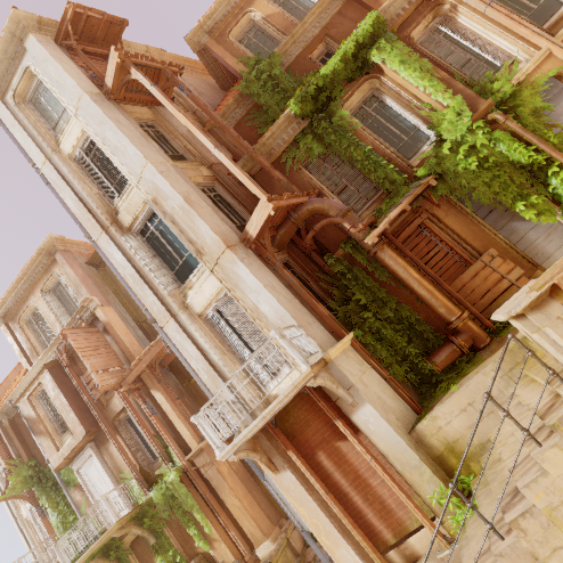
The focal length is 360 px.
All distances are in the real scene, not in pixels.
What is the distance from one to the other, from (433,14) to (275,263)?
9493 millimetres

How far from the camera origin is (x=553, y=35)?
1063 cm

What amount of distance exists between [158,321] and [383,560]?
822 centimetres

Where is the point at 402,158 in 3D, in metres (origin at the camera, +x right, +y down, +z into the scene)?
(3.74, -3.79, 11.37)

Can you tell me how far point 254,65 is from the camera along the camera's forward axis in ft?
50.2

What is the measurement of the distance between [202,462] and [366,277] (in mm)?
9763

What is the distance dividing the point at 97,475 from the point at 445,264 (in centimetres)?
1692

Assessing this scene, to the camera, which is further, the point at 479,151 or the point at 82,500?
the point at 82,500

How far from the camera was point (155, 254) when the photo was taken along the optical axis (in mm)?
11508

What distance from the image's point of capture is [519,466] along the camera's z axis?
19.1ft

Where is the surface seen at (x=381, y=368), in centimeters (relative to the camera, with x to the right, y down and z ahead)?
(249, 218, 915)

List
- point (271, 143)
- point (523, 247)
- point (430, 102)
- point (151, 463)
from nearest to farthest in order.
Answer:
point (523, 247) < point (430, 102) < point (271, 143) < point (151, 463)

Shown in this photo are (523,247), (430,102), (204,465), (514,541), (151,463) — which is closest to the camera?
(514,541)

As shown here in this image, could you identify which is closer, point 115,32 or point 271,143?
point 271,143

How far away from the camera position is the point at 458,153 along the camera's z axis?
1052 cm

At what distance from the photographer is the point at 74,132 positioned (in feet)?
41.3

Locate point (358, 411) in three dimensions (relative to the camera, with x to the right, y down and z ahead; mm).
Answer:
(1753, 2982, 8353)

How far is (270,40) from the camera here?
16.1m

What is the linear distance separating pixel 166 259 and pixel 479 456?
31.5ft

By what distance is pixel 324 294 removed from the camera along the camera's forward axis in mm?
11346

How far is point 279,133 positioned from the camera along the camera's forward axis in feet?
40.0

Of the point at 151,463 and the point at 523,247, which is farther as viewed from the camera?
the point at 151,463

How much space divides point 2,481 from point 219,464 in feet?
50.3
